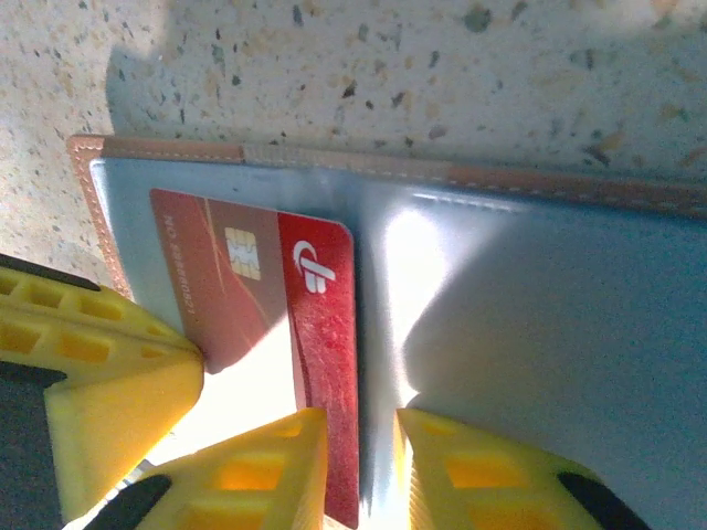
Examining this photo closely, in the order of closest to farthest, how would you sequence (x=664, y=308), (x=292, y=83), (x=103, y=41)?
(x=664, y=308) < (x=292, y=83) < (x=103, y=41)

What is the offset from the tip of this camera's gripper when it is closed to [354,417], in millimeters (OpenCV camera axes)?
(-2, -2, 1)

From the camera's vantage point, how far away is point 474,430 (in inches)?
3.05

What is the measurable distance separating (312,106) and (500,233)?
0.041m

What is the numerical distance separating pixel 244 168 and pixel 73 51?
0.064 meters

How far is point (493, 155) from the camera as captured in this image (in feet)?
0.213

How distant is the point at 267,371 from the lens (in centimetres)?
10.5

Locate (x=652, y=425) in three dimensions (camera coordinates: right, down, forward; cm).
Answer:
(4.3, 2.3, 6.2)

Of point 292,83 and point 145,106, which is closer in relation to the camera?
point 292,83

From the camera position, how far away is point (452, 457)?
6.9 cm

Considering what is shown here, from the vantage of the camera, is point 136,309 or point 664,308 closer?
point 664,308

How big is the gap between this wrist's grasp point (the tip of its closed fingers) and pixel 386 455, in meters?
0.009

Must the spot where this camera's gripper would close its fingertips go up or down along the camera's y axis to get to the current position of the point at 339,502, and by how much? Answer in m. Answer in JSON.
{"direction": "down", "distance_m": 0.026}

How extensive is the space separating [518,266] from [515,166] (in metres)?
0.015

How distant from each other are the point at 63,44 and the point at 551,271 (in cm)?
12.6

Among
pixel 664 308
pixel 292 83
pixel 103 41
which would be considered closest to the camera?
pixel 664 308

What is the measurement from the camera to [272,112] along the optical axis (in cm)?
8.3

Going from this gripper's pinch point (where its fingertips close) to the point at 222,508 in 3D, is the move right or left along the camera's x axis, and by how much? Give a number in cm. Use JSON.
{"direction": "left", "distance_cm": 1.9}

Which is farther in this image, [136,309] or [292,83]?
[136,309]

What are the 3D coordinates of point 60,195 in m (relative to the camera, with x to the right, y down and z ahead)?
(-0.097, -0.024, 0.140)

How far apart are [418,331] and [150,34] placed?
84 millimetres

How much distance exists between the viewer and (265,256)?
88 millimetres

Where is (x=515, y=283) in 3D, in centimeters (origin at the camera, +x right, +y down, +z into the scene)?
(2.4, 0.2, 6.5)

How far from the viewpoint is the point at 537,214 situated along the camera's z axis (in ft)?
0.198

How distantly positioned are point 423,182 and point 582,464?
0.174 ft

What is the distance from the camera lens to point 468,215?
0.214ft

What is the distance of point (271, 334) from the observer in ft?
0.321
